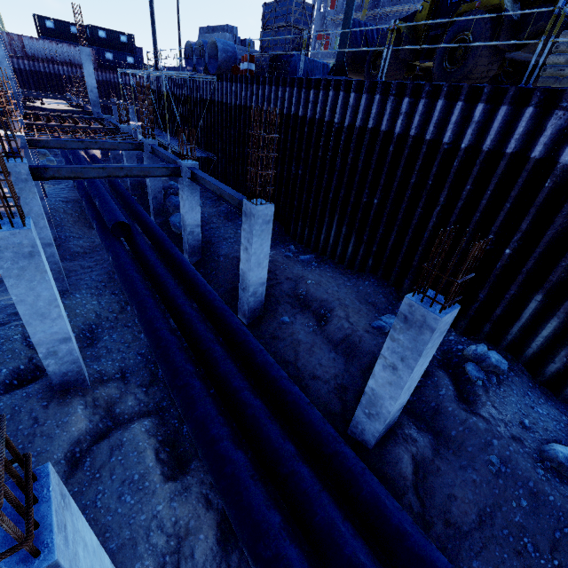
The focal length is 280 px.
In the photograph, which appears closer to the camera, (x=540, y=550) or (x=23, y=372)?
(x=540, y=550)

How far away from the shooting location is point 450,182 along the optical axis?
24.7ft

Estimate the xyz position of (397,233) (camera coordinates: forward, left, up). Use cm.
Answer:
(915, -365, 162)

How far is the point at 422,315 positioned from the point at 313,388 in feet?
13.0

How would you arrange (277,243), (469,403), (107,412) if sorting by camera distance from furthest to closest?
(277,243) → (107,412) → (469,403)

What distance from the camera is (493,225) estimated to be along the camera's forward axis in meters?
7.02

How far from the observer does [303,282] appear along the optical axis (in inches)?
399

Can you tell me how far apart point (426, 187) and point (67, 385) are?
34.4 feet

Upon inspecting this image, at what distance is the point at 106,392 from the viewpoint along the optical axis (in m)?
7.20

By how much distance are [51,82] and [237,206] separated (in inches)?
1906

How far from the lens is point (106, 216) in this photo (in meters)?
11.2

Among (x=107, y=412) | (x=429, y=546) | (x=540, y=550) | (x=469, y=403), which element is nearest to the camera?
(x=429, y=546)

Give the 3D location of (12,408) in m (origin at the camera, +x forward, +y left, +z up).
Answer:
(6.05, 5.77, -2.65)

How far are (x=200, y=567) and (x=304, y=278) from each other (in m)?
7.82

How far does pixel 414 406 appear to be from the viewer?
21.5 feet

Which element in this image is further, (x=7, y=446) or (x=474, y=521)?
(x=474, y=521)

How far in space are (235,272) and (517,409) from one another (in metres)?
9.46

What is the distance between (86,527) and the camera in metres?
2.44

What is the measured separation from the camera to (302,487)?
4.53 metres

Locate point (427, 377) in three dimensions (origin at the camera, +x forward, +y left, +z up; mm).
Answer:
(6855, -3460, -2260)

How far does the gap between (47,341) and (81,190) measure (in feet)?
41.1

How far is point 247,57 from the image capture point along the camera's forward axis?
14.0m

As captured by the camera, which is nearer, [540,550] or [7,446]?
[7,446]
